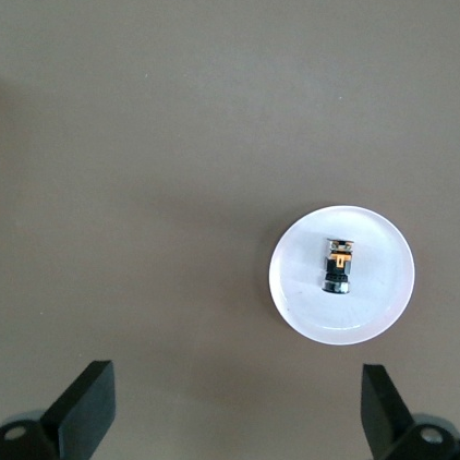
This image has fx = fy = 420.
Query: How far the fingers are from the plate @ <350, 317>? Use a full sentence.
Result: The gap from the gripper tips to the plate @ <350, 317> is around 418 millimeters.
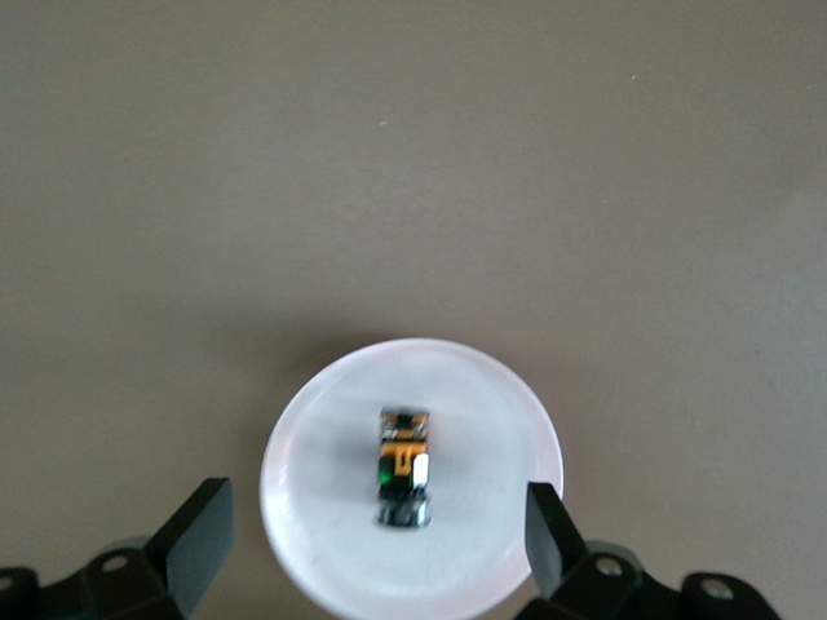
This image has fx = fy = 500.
Query: How far the fingers are from the plate @ <449, 568>? Use a full sentence.
Result: The gap from the gripper tips to the plate @ <449, 568> is around 195 millimeters.
